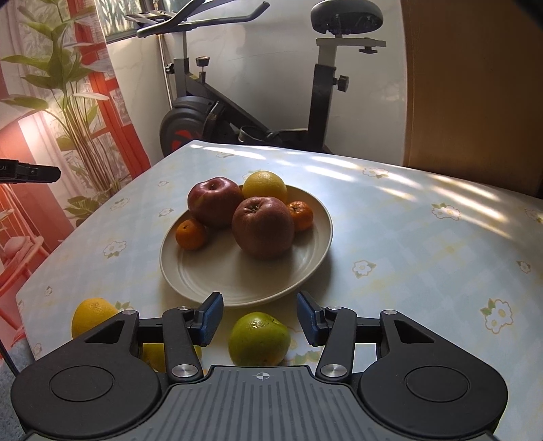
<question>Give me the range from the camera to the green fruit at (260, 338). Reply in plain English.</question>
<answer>The camera is separated from the green fruit at (260, 338) by 6.7 inches.</answer>
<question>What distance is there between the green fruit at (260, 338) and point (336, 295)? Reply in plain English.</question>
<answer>Measured point to point, the green fruit at (260, 338) and point (336, 295) are 3.7 inches apart.</answer>
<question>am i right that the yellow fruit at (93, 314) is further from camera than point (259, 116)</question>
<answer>No</answer>
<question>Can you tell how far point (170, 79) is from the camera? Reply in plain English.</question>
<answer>Point (170, 79) sits 45.0 inches from the camera.</answer>
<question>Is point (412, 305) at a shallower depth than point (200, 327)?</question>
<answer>No</answer>
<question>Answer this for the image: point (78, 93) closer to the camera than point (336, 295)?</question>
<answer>No</answer>
